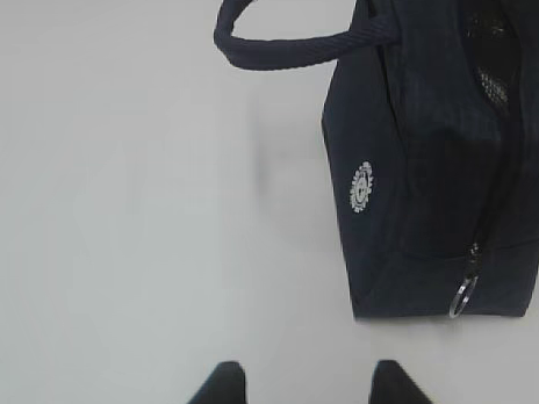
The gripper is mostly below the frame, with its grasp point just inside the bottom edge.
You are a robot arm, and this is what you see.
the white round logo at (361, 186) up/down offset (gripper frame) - down 2.6 cm
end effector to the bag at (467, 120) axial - 18.7 cm
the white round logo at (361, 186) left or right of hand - right
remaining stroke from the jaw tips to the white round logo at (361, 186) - 28.1 cm
